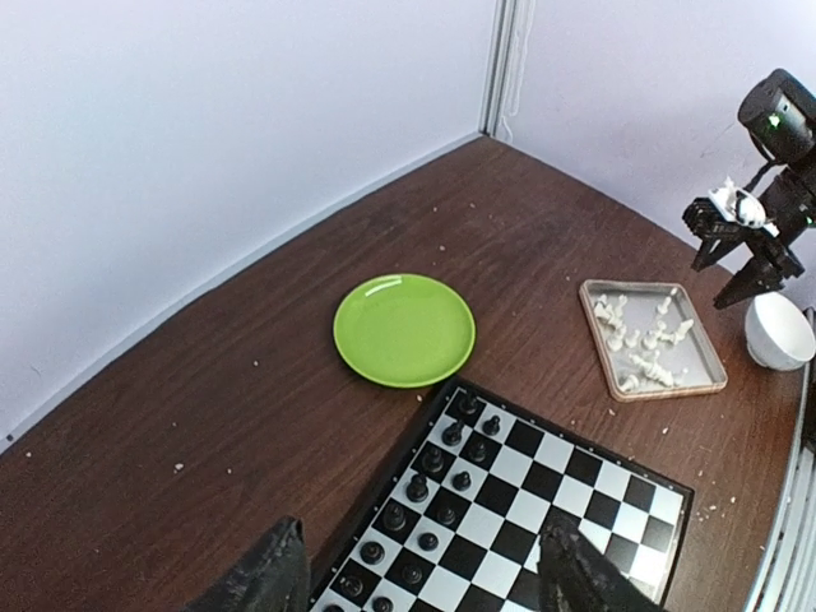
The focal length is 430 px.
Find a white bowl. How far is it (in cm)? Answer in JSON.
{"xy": [778, 328], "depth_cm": 46.4}
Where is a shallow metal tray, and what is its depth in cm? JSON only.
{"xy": [706, 376], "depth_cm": 45.1}
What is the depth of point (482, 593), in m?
0.293
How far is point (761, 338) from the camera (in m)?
0.431
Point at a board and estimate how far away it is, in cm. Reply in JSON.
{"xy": [537, 472], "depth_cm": 36.3}
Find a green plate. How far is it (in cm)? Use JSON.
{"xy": [403, 325], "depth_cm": 47.3}
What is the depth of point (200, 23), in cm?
32.2
